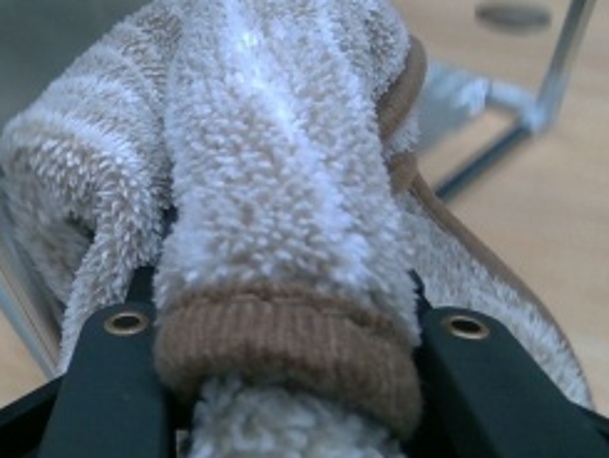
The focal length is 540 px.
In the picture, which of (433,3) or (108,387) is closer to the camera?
(108,387)

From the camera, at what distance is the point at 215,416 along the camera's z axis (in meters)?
0.06

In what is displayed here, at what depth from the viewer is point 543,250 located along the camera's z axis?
0.776 feet

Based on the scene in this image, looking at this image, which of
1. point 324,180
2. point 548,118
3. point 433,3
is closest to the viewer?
point 324,180

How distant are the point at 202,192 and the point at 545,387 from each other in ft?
0.17

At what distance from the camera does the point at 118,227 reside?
102mm

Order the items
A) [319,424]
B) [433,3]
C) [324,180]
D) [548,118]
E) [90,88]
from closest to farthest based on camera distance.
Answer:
[319,424], [324,180], [90,88], [548,118], [433,3]

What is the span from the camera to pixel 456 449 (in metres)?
0.07

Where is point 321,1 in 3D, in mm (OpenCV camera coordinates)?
(3, -48, 114)

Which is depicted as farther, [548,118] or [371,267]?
[548,118]

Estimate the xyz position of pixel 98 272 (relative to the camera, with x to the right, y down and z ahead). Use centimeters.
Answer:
(-4.2, 0.9, 10.5)

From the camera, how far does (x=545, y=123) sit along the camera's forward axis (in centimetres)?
30.0

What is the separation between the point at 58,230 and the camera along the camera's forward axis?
116mm

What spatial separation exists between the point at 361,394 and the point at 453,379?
0.040 feet

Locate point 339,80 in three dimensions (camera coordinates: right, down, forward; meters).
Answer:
(0.006, -0.027, 0.099)

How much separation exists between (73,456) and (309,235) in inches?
1.60

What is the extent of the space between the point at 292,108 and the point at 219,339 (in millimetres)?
44

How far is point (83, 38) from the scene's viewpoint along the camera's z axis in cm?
37.0

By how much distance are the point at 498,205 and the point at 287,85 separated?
184 mm

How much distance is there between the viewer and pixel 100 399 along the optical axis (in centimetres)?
6.1

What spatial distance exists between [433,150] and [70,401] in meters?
0.25

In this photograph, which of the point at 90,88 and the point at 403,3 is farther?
the point at 403,3

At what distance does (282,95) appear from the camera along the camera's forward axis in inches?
3.66
